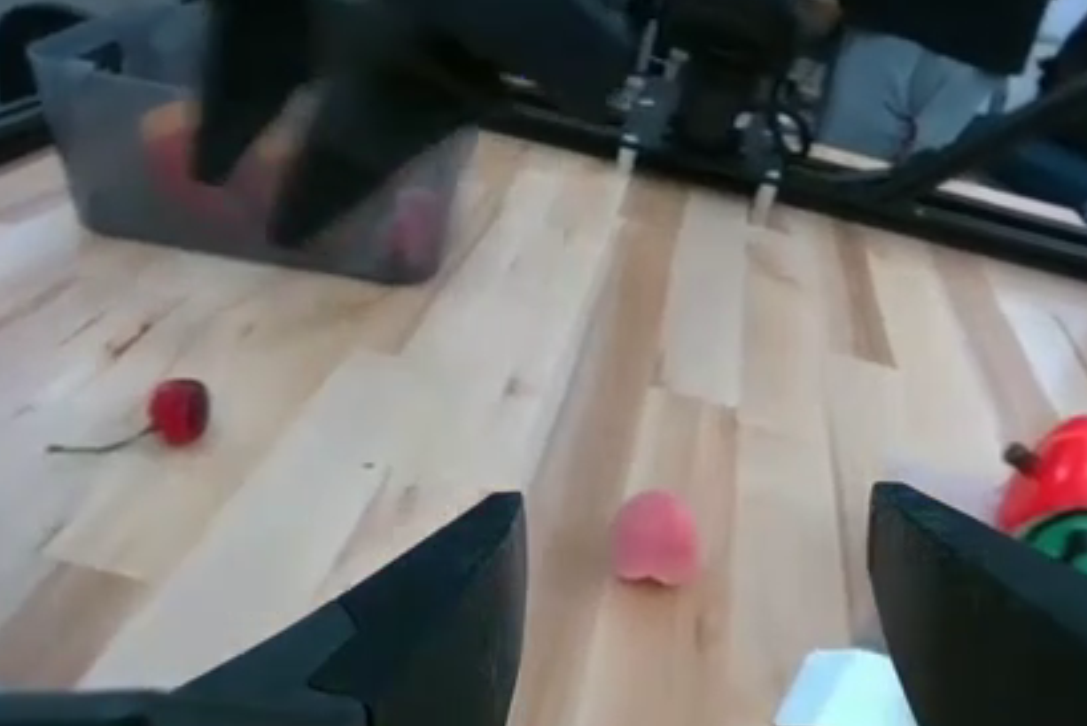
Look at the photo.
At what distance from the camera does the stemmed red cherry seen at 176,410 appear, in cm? 30.2 centimetres
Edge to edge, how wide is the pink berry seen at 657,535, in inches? 1.2 inches
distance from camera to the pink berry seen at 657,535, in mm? 292 millimetres
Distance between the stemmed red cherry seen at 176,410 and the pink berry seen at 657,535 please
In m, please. 0.174 metres
